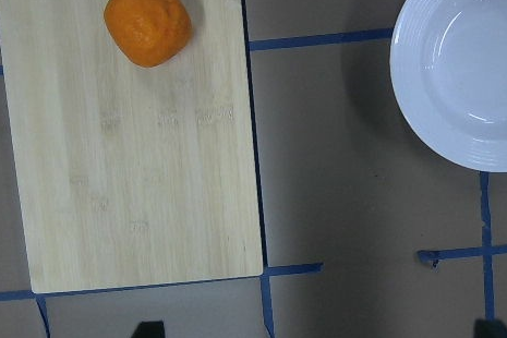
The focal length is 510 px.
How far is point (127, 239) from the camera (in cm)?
52.1
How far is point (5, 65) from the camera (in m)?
0.50
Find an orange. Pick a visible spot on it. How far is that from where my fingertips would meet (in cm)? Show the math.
Where the fingertips would meet: at (314, 333), depth ≈ 16.0 cm
Orange: at (146, 22), depth ≈ 42.8 cm
Ahead = object depth − fingertip depth = 42.8 − 16.0 = 26.8 cm
Right of the fingertips ≈ -12.1 cm
Down from the fingertips ≈ -16.8 cm
Distance = √(ahead² + right² + down²) = √(26.8² + (-12.1)² + (-16.8)²) = 33.9 cm
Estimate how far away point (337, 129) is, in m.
0.53
